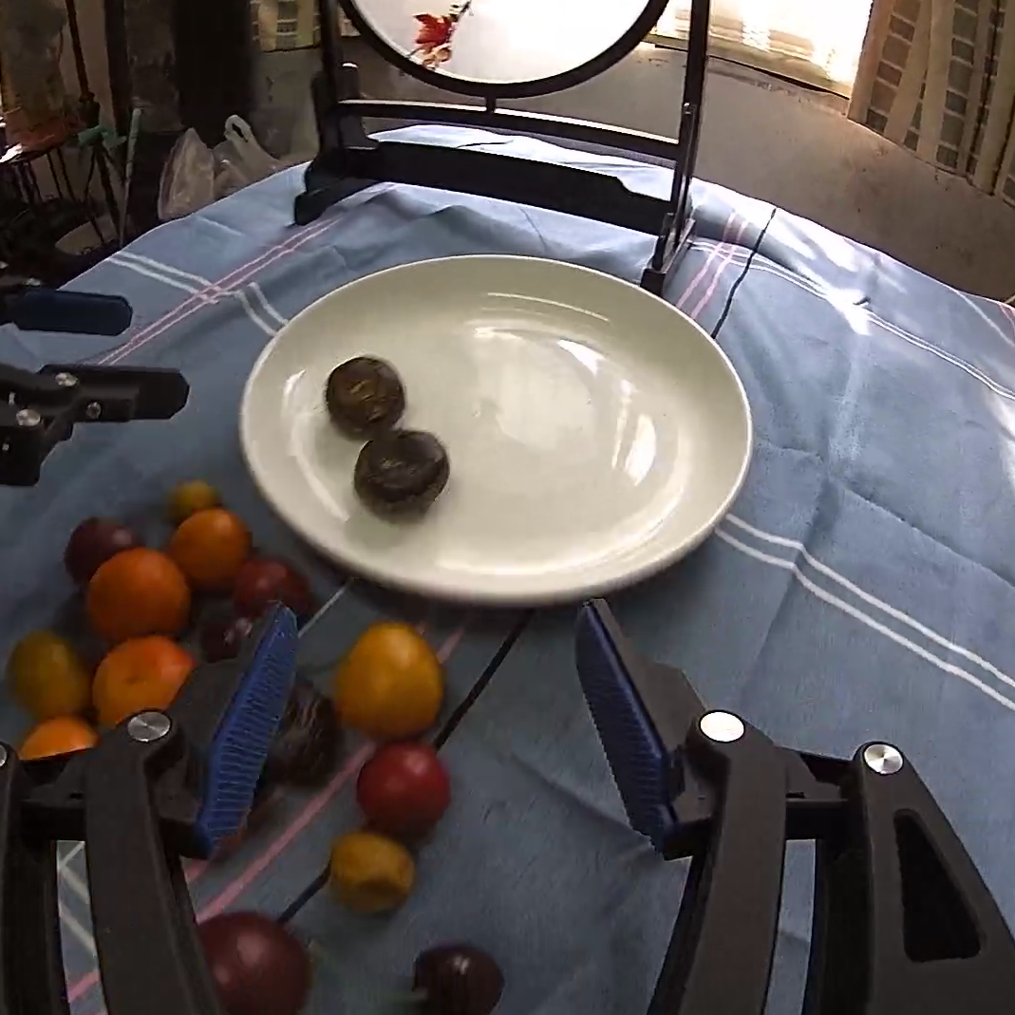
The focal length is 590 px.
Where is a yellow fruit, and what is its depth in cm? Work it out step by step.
Location: (388, 680)
Opposite edges: (339, 659), (442, 707)
Span in pixels = √((442 − 339)² + (707 − 659)²) = 114 px
Physical span ≈ 3.8 cm
Depth = focal length × physical span ÷ span in pixels = 590 × 3.8 ÷ 114 = 19.7 cm
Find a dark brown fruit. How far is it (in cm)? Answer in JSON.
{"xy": [308, 737], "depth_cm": 17.6}
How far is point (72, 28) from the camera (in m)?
1.35
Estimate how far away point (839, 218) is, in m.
0.81
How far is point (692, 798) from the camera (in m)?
0.06
